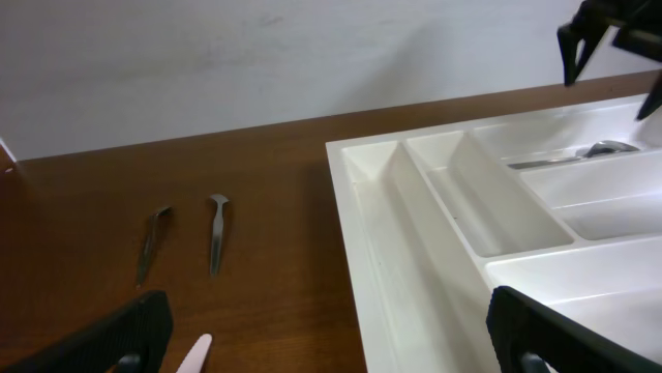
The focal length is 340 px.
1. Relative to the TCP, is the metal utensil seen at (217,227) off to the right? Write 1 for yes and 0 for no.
0
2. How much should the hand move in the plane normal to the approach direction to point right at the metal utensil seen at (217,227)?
Left: 13.0 centimeters and down: 13.6 centimeters.
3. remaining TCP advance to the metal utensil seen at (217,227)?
Roughly 25.1 centimeters.
